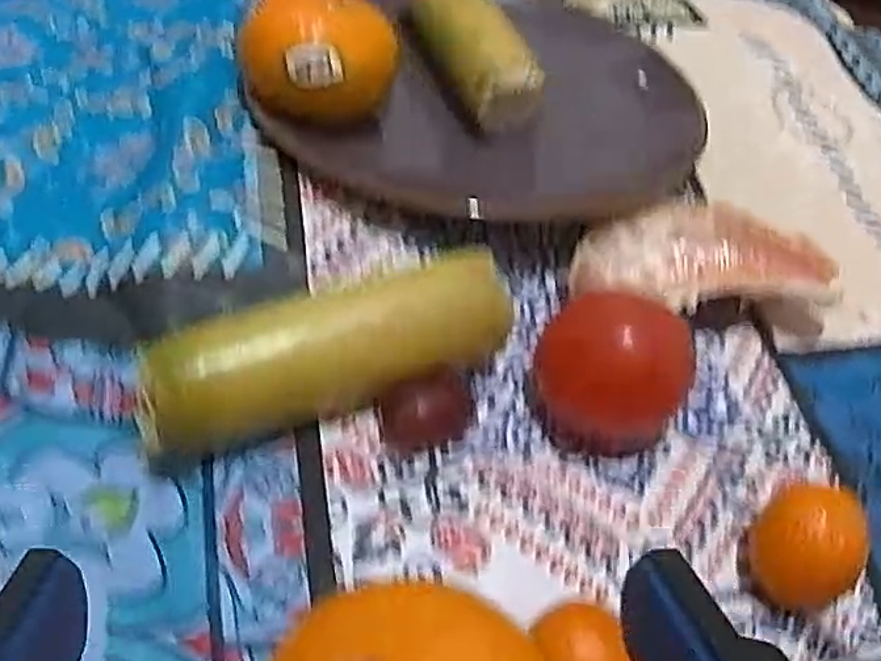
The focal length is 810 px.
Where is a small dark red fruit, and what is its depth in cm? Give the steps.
Pixel: (428, 409)
Opposite edges: (380, 426), (475, 399)
Size in the image = sqrt((475 - 380)^2 + (426 - 399)^2) = 99 px
Real size ≈ 2.9 cm
Distance from the camera = focal length * real size / size in the image = 810 * 2.9 / 99 = 23.7 cm
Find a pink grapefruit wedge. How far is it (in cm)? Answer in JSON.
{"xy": [710, 268], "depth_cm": 26.1}
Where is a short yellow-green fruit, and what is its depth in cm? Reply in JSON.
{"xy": [474, 41], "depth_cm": 30.9}
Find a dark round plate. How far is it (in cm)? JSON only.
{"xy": [566, 143], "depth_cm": 31.5}
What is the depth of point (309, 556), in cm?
21.1
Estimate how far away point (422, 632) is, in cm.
15.2
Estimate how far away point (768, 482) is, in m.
0.23
